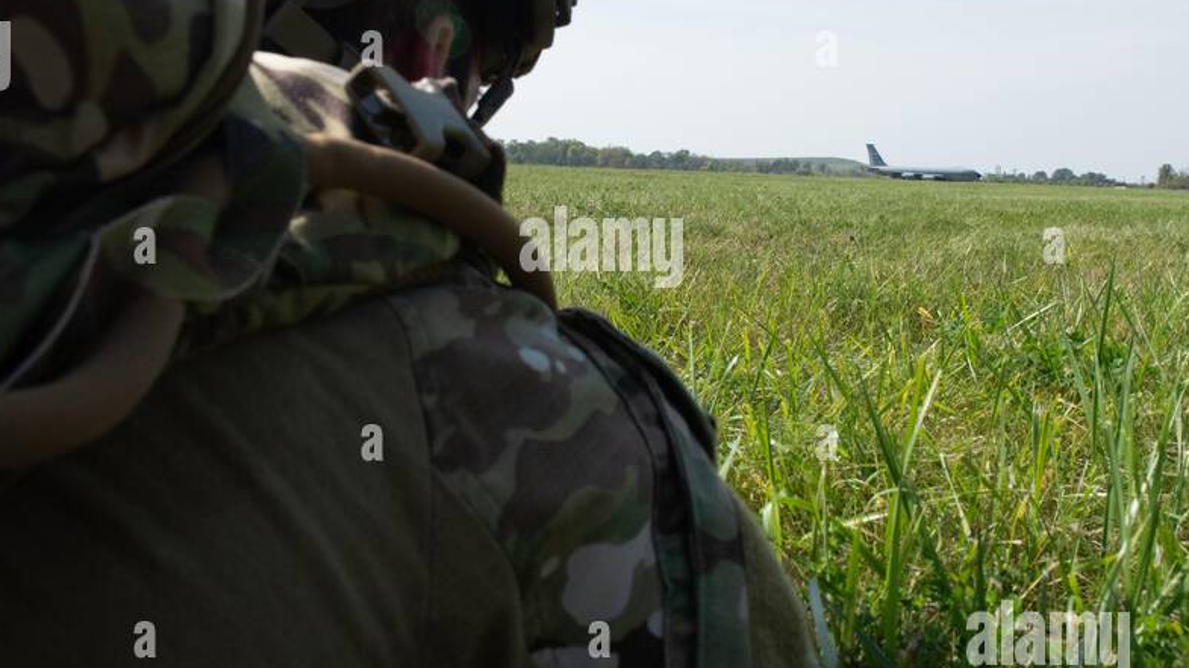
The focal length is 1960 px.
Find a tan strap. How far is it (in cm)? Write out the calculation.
Pixel: (429, 202)
Endpoints: (308, 137), (553, 274)
Span in the image = √((553 - 308)² + (274 - 137)²) = 281 px
Real span ≈ 12.2 cm
Distance from the camera = focal length × real span / span in the image = 1960 × 12.2 / 281 = 85.1 cm
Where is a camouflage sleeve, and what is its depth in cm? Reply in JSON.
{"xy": [638, 582], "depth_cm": 83.9}
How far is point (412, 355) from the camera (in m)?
0.831
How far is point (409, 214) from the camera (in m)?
0.853
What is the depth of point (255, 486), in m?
0.774
